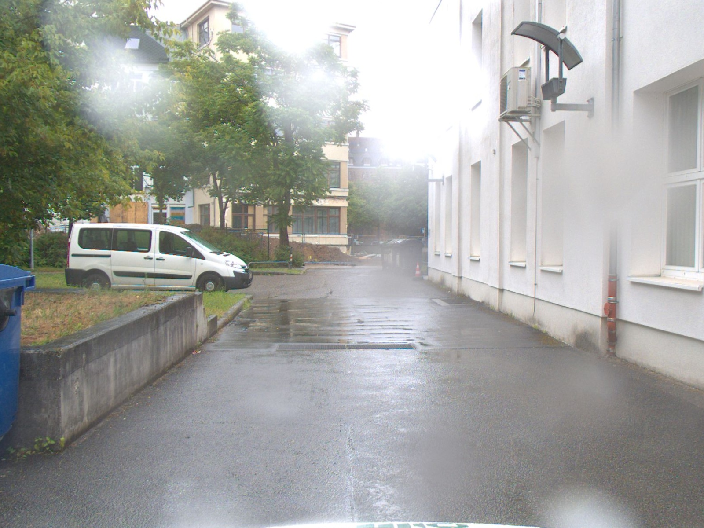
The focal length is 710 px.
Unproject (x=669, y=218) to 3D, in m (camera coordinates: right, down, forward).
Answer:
(4.03, -0.55, 8.90)

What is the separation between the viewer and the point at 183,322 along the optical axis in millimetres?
9482

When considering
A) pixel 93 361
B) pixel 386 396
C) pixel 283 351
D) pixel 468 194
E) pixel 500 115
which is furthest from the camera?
pixel 468 194

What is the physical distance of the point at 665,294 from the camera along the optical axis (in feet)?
26.7

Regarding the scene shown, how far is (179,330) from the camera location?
9.13 meters

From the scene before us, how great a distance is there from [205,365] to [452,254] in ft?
40.4

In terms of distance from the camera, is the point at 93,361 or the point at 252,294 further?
the point at 252,294

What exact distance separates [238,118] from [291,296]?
72.6ft

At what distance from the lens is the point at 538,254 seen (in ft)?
41.0

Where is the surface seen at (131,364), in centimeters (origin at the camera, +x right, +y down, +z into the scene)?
(-212, 92, 690)

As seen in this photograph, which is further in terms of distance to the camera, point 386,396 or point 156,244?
point 156,244

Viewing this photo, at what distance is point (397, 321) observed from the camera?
13.9m

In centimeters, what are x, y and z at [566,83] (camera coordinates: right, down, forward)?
(296, -237, 968)

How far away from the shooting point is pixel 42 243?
33.1 meters

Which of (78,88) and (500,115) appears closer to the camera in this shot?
(78,88)

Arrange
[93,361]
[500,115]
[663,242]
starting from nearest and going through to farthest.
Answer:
[93,361] → [663,242] → [500,115]

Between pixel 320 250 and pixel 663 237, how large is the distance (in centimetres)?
4748

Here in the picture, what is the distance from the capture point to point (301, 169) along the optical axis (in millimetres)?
34202

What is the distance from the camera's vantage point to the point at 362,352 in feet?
33.2

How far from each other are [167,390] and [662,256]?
625 centimetres

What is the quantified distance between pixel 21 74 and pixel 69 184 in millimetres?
3240

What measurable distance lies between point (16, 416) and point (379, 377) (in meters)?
4.22

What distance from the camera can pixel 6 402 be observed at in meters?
4.78
